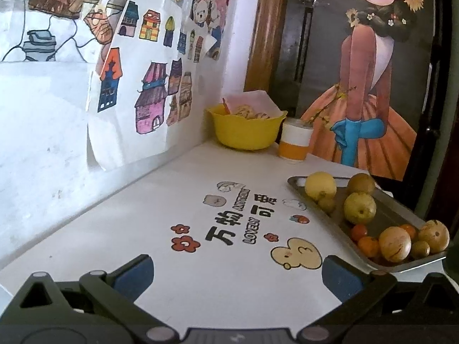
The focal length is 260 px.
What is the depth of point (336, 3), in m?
0.798
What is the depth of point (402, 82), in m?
0.902
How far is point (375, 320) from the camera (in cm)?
6.1
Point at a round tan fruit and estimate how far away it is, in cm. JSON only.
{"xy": [394, 241], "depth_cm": 27.2}
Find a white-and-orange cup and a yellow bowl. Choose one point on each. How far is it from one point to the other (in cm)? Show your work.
White-and-orange cup: pixel (295, 138), depth: about 65.0 cm
Yellow bowl: pixel (238, 133), depth: about 63.8 cm
Gap across the image: about 14.6 cm
Depth gap = 65.0 - 63.8 = 1.2 cm
Total distance = sqrt(gap across the image^2 + depth gap^2) = sqrt(14.6^2 + 1.2^2) = 14.6 cm
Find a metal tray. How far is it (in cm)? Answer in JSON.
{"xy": [390, 213], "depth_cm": 42.9}
